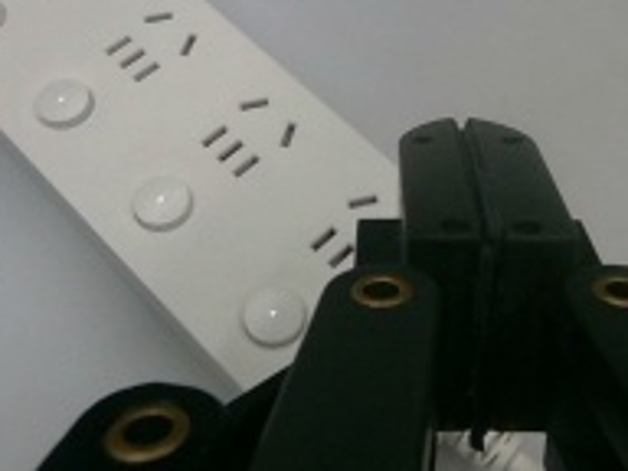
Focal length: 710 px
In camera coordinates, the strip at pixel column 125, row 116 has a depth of 19.9 cm.
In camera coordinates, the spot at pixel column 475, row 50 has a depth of 24.0 cm.
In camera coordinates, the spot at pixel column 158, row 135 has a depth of 19.6 cm.
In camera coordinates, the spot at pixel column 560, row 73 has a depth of 23.4 cm.
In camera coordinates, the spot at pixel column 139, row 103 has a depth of 20.0 cm.
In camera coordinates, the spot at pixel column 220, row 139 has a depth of 19.4 cm.
